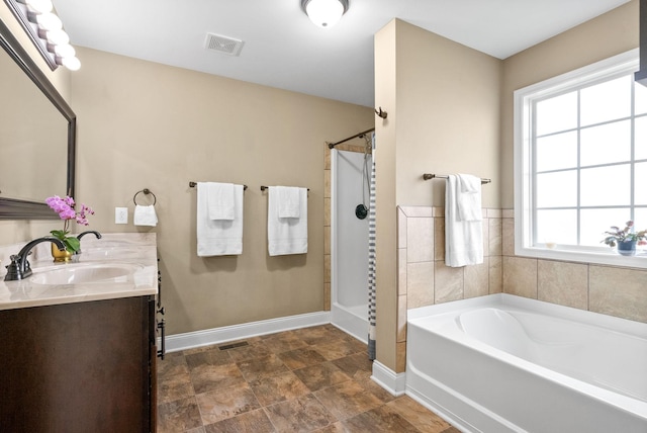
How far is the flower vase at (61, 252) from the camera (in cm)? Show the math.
Edge pixels: (51, 254), (72, 254)
True size ≈ 10.7 cm
Size in pixels = 72 − 51 = 21 px
Focal length ≈ 320 px
Distance = focal length × true size / size in pixels = 320 × 10.7 / 21 = 163.0 cm
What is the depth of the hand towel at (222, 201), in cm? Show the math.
Edge pixels: (220, 183), (220, 220)
True size ≈ 31.1 cm
Size in pixels = 220 − 183 = 37 px
Distance = focal length × true size / size in pixels = 320 × 31.1 / 37 = 269.0 cm
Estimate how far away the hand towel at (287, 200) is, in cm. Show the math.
Edge pixels: (287, 186), (287, 218)
True size ≈ 29.2 cm
Size in pixels = 218 − 186 = 32 px
Distance = focal length × true size / size in pixels = 320 × 29.2 / 32 = 292.0 cm
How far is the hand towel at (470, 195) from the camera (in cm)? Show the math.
Edge pixels: (468, 174), (469, 221)
True size ≈ 31.3 cm
Size in pixels = √((469 − 468)² + (221 − 174)²) = 47 px
Distance = focal length × true size / size in pixels = 320 × 31.3 / 47 = 213.1 cm
